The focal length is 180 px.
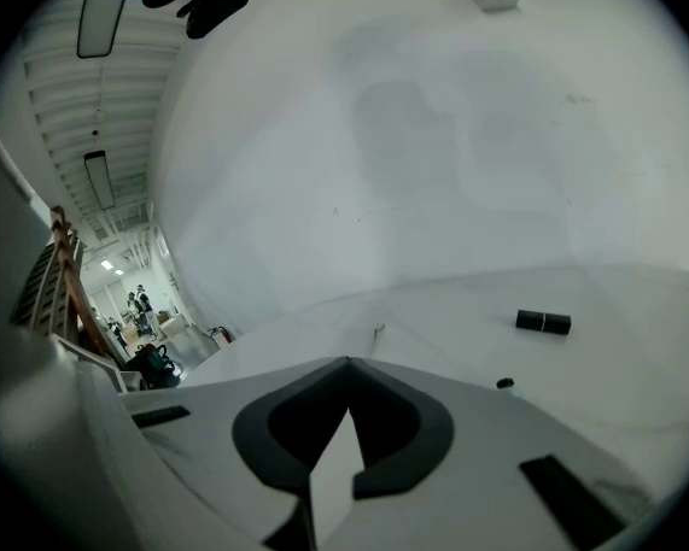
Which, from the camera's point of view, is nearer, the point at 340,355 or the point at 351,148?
the point at 340,355

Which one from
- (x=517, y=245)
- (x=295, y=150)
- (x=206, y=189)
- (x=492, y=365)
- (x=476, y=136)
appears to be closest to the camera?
(x=492, y=365)

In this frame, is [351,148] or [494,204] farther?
[351,148]

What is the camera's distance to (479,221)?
0.288m

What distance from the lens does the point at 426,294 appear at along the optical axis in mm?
344

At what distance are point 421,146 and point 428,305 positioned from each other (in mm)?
303

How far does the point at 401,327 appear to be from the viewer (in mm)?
287

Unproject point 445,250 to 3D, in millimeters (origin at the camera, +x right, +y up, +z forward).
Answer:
(209, 51, 343)

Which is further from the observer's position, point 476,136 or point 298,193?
point 298,193

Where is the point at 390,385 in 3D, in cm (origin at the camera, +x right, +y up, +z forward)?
(2.0, -4.9, 7.3)

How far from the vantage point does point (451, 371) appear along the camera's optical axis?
0.182 m

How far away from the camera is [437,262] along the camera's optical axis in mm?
362

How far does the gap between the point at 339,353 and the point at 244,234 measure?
62.2 centimetres

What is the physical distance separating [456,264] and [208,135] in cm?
106.5

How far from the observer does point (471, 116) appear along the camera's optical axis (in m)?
0.213

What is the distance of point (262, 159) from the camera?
478 millimetres

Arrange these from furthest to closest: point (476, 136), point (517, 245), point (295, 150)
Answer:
point (295, 150)
point (517, 245)
point (476, 136)

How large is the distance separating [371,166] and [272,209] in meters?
0.346

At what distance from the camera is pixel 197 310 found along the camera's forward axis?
67.15 inches

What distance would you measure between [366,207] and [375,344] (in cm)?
28.8

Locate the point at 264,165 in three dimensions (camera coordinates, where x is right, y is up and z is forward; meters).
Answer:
(-0.250, 0.337, 0.483)

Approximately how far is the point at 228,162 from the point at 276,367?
0.731 metres

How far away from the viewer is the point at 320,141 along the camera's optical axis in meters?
0.373
